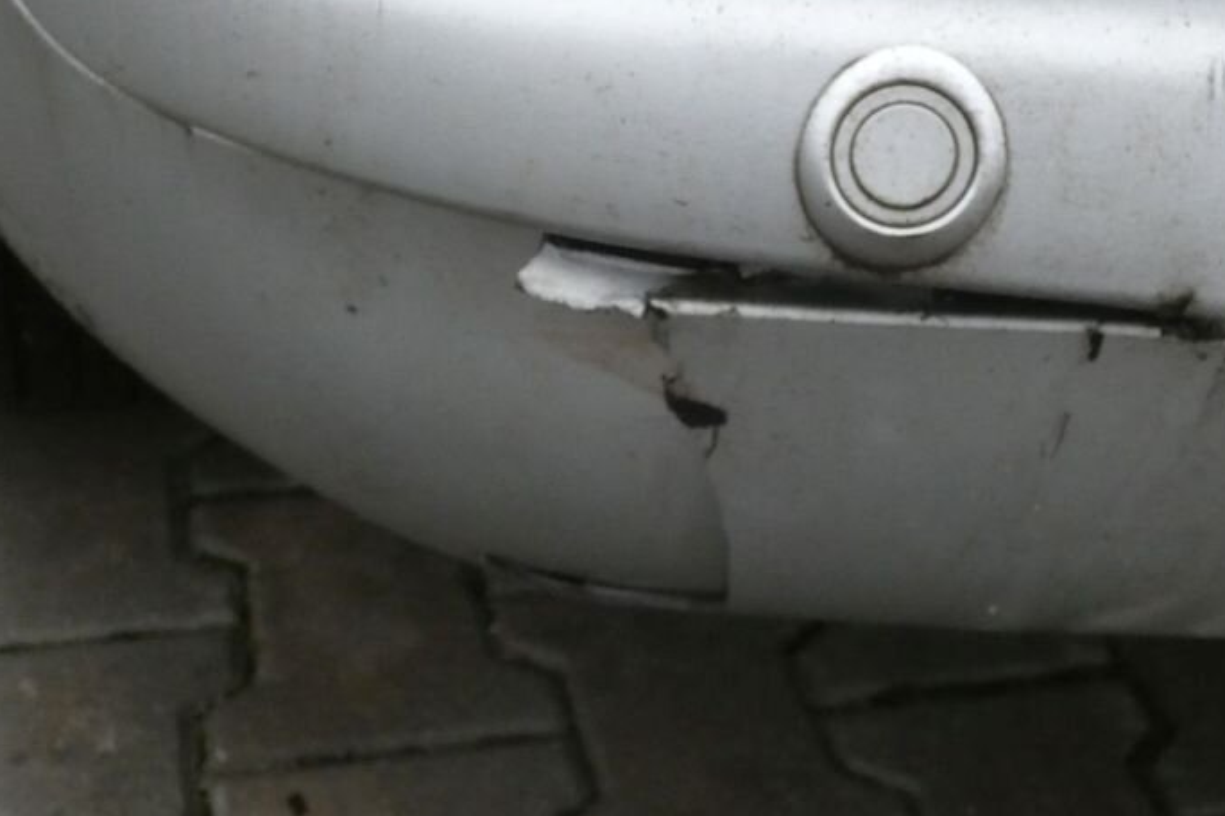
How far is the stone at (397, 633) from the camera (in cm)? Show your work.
Opposite edges: (209, 717), (559, 717)
Physical size ≈ 17.7 cm
Size in the image = 559 - 209 = 350 px
Focal length ≈ 1900 px
Depth = focal length · physical size / size in the image = 1900 · 17.7 / 350 = 96.1 cm
